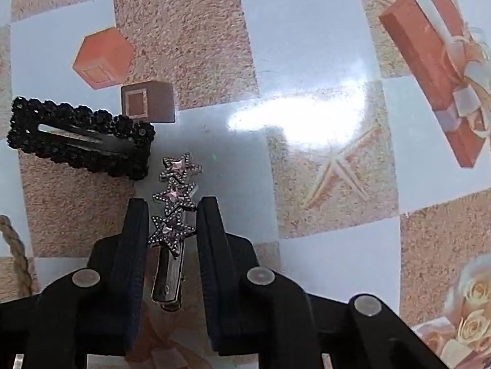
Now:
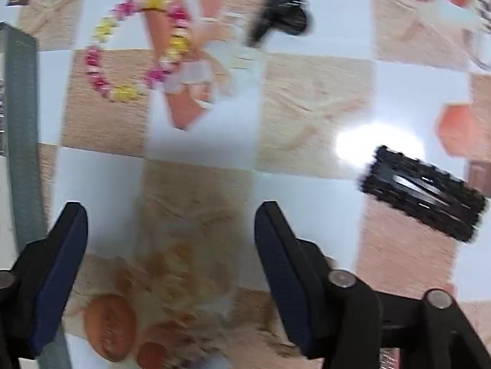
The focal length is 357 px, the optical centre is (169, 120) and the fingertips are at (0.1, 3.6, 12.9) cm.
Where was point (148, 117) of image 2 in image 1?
out of view
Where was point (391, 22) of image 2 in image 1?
out of view
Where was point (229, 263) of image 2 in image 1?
out of view
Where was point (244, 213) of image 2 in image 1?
out of view
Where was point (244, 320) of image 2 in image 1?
out of view
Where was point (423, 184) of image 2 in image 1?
[65, 125]
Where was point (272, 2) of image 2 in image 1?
out of view
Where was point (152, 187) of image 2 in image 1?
out of view
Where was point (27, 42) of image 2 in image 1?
out of view
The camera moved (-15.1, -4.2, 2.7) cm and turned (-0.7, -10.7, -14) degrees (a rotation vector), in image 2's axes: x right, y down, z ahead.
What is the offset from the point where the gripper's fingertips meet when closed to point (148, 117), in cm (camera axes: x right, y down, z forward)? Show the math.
Match in image 1: out of view, so can't triangulate
Depth by eye: about 21.0 cm
Right of the camera = (x - centre x) * depth / focal length = (148 - 169) * 21.0 / 357 = -1.2 cm
Down from the camera = (y - centre y) * depth / focal length = (117 - 120) * 21.0 / 357 = -0.2 cm
Offset = (right, down, depth) - fingertips = (-1.2, -0.2, 21.0) - (0.1, 3.6, 12.9) = (-1.3, -3.8, 8.1) cm
Would the fingertips close on that exact spot? no
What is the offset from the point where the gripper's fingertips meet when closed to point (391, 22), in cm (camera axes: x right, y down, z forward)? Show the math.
Match in image 1: out of view, so can't triangulate
Depth by eye: about 16.8 cm
Right of the camera: about 12.6 cm
Down from the camera: about -5.6 cm
Offset = (right, down, depth) - fingertips = (12.6, -5.6, 16.8) - (0.1, 3.6, 12.9) = (12.5, -9.2, 3.9) cm
Would the fingertips close on that exact spot? no
